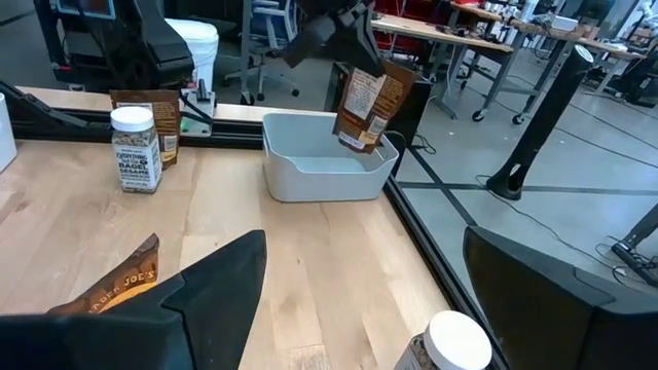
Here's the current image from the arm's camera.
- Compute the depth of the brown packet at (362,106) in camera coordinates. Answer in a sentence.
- The camera depth at the brown packet at (362,106) is 0.44 m.
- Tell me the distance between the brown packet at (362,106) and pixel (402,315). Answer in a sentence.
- The 3D distance between the brown packet at (362,106) and pixel (402,315) comes to 0.26 m.
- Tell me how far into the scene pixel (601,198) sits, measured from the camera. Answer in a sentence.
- Looking through the camera, pixel (601,198) is about 2.60 m away.
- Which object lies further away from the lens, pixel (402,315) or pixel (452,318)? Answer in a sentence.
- Between pixel (452,318) and pixel (402,315), the one that lies farther from the camera is pixel (402,315).
